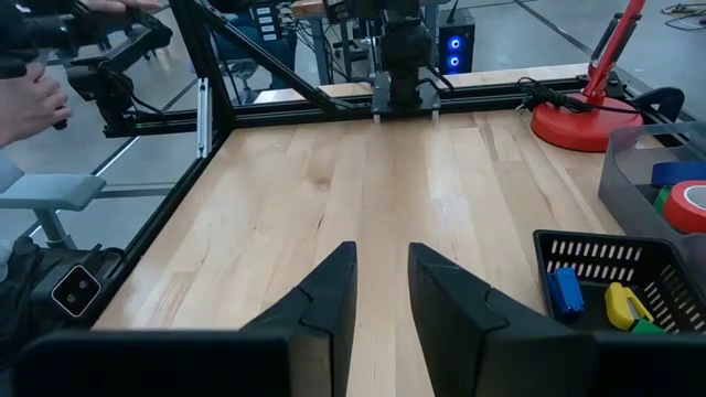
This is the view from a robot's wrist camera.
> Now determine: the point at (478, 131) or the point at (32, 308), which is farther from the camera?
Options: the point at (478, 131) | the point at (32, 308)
the point at (478, 131)
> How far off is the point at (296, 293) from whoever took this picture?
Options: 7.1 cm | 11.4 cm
7.1 cm
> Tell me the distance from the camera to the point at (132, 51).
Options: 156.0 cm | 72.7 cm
72.7 cm
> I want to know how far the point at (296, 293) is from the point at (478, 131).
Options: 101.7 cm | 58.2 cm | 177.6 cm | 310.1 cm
58.2 cm
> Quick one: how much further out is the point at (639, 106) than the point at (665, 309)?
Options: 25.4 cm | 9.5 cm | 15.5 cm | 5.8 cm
25.4 cm
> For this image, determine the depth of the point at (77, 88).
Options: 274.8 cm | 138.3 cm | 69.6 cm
69.6 cm
